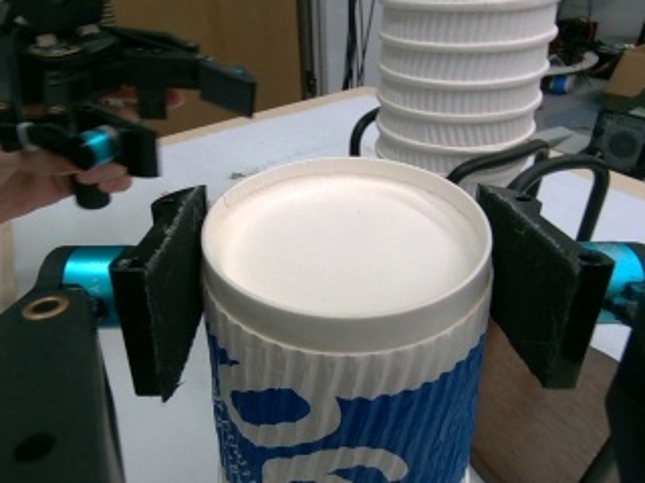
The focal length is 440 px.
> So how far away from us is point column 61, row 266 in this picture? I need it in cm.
About 8.2 cm.
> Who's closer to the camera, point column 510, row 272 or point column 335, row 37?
Point column 510, row 272.
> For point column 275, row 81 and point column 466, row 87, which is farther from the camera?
Point column 275, row 81.
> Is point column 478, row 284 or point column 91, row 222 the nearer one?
Point column 478, row 284.
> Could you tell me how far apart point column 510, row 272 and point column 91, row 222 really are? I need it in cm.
About 41.3 cm.
